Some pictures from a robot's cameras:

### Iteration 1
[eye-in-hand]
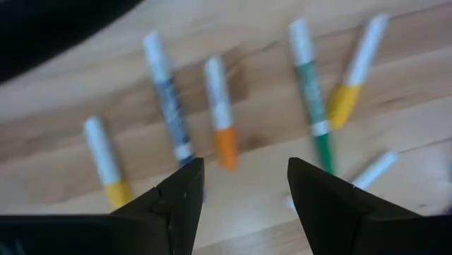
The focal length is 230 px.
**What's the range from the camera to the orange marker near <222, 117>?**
From the lens, the orange marker near <222, 117> is about 16.9 cm away.

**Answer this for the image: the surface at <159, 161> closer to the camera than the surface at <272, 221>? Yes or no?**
yes

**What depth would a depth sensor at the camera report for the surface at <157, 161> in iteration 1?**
The surface at <157, 161> in iteration 1 appears at a camera distance of 18.3 cm.

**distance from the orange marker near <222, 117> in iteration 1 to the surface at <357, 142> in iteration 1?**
The direct distance between the orange marker near <222, 117> in iteration 1 and the surface at <357, 142> in iteration 1 works out to 12.8 cm.


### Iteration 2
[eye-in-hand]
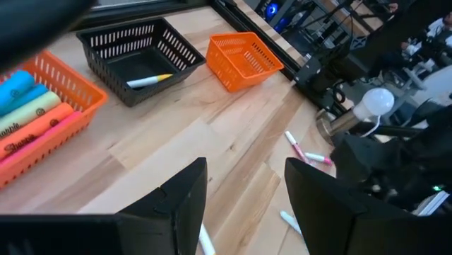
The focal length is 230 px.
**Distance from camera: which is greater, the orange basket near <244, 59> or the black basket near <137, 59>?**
Depth comparison of the orange basket near <244, 59> and the black basket near <137, 59>: the farther is the orange basket.

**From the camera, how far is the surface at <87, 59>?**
The z-distance from the camera to the surface at <87, 59> is 30.7 cm.

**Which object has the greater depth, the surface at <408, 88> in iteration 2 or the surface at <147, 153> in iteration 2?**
Of the surface at <408, 88> in iteration 2 and the surface at <147, 153> in iteration 2, the more distant from the viewpoint is the surface at <408, 88> in iteration 2.


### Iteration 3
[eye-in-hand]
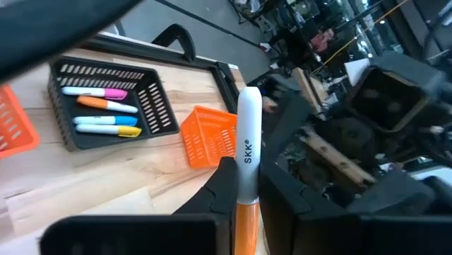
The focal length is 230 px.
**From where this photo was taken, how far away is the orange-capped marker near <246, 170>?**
The orange-capped marker near <246, 170> appears at a camera distance of 9.7 cm.

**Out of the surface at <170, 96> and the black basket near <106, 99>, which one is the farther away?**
As for the surface at <170, 96> and the black basket near <106, 99>, the farther away is the surface at <170, 96>.

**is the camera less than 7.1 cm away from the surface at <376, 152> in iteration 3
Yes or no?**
no

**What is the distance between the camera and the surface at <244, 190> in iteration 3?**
The surface at <244, 190> in iteration 3 has a depth from the camera of 9.8 cm.


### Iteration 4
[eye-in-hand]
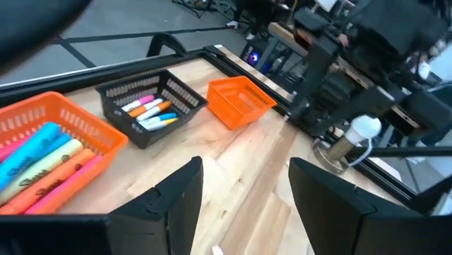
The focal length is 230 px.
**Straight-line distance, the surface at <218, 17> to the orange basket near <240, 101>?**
The vector from the surface at <218, 17> to the orange basket near <240, 101> has a length of 432.6 cm.

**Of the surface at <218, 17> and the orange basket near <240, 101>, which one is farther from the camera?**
For the orange basket near <240, 101> versus the surface at <218, 17>, the deeper object is the surface at <218, 17>.

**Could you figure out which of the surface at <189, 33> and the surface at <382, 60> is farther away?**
In terms of distance to the camera, between the surface at <189, 33> and the surface at <382, 60> the larger belongs to the surface at <189, 33>.


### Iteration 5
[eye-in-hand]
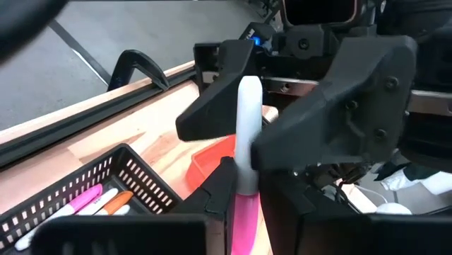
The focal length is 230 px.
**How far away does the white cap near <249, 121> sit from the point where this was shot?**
In camera coordinates, the white cap near <249, 121> has a depth of 9.4 cm.

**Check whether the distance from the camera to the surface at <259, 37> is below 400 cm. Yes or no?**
yes

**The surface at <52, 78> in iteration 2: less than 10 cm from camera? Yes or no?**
no

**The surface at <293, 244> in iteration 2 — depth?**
Looking through the camera, the surface at <293, 244> in iteration 2 is about 33.6 cm away.

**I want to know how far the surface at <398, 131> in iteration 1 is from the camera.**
The distance between the lens and the surface at <398, 131> in iteration 1 is 20.8 cm.

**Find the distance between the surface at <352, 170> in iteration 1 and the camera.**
The range from the camera to the surface at <352, 170> in iteration 1 is 21.6 cm.

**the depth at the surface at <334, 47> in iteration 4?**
The distance between the lens and the surface at <334, 47> in iteration 4 is 24.8 cm.

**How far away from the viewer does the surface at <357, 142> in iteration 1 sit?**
The picture puts the surface at <357, 142> in iteration 1 at a depth of 20.6 cm.

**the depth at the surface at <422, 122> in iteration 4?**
The estimated depth of the surface at <422, 122> in iteration 4 from the camera is 21.8 cm.

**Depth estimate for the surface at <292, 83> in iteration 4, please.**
Measured from the camera, the surface at <292, 83> in iteration 4 is 289.9 cm away.

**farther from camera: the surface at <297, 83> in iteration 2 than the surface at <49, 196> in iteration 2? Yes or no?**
yes

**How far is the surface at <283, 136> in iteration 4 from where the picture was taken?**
In camera coordinates, the surface at <283, 136> in iteration 4 has a depth of 57.5 cm.

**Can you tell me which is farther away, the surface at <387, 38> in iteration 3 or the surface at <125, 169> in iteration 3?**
Of the pair the surface at <387, 38> in iteration 3 and the surface at <125, 169> in iteration 3, the one farther out is the surface at <387, 38> in iteration 3.

